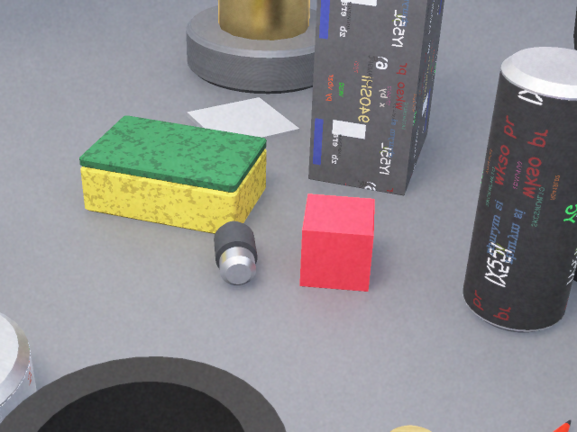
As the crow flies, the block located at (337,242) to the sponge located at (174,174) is 10.5 cm.
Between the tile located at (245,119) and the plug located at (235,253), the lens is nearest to the plug.
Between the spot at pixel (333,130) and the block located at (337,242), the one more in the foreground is the block located at (337,242).
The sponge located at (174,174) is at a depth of 48.4 cm.
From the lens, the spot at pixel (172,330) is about 42.5 cm away.
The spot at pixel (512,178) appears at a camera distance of 38.8 cm.
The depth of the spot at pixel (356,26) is 49.5 cm.
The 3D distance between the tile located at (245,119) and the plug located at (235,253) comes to 19.5 cm.
